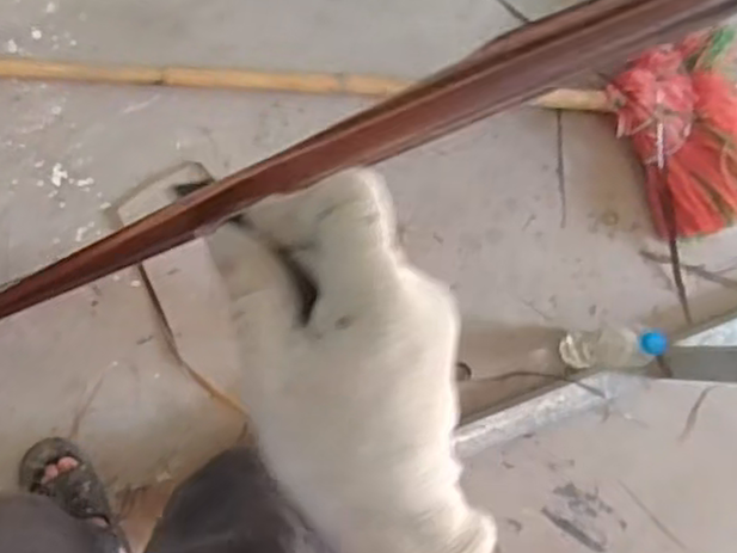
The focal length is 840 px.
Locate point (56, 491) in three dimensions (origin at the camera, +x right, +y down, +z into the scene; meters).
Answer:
(-0.430, 0.296, 1.101)

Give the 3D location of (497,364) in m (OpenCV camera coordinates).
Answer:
(0.193, 0.137, 1.320)

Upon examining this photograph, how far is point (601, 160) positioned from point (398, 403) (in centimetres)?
122.1

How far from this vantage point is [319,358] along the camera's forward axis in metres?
0.263

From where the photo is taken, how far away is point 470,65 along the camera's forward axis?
0.315 meters

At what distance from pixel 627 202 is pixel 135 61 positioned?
0.814 meters

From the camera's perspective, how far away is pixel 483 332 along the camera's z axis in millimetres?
1311

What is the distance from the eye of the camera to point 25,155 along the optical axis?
1.185 m

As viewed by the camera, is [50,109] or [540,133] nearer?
[50,109]

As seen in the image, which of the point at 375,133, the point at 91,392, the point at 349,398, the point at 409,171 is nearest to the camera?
the point at 349,398

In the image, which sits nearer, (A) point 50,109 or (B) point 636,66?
(A) point 50,109

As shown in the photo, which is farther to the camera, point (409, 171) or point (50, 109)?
point (409, 171)

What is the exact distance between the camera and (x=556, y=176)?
4.551ft

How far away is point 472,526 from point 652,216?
4.068ft

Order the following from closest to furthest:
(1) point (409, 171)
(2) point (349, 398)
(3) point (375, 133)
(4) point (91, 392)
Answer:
(2) point (349, 398), (3) point (375, 133), (4) point (91, 392), (1) point (409, 171)

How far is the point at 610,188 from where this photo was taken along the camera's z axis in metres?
1.415

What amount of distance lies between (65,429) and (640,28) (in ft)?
3.379

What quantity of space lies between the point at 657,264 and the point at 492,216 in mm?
311

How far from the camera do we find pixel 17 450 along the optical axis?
114.3 cm

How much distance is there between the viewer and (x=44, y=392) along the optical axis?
1.154 meters

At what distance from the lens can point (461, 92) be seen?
318mm

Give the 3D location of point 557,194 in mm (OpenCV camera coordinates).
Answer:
(291, -128, 1382)

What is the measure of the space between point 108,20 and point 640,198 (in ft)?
2.899
